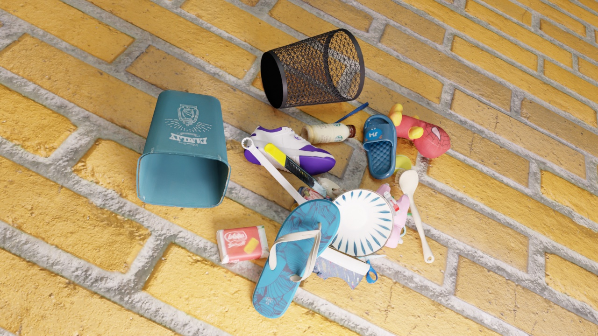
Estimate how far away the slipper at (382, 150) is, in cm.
125.7
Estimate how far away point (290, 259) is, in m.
0.92
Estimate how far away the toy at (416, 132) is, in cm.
133.3
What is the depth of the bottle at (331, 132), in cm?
125.0
